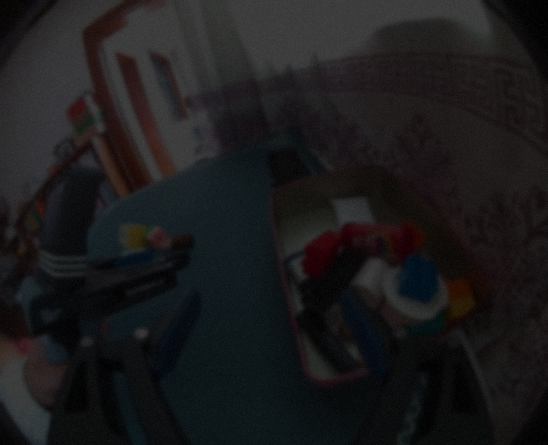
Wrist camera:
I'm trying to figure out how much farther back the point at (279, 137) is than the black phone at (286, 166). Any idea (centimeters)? 14.1 centimetres
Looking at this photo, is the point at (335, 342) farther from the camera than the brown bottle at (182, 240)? No
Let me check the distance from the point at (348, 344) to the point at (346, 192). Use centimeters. 22.1 centimetres
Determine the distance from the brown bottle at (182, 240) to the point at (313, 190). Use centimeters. 21.9 centimetres
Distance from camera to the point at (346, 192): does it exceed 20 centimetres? Yes
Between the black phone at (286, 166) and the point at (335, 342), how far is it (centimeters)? 37.0 centimetres
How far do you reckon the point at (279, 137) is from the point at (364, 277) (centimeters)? 52.5 centimetres
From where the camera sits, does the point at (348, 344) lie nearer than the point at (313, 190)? Yes
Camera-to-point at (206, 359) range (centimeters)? 18.9 centimetres
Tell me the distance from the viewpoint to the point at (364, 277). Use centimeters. 17.7 centimetres
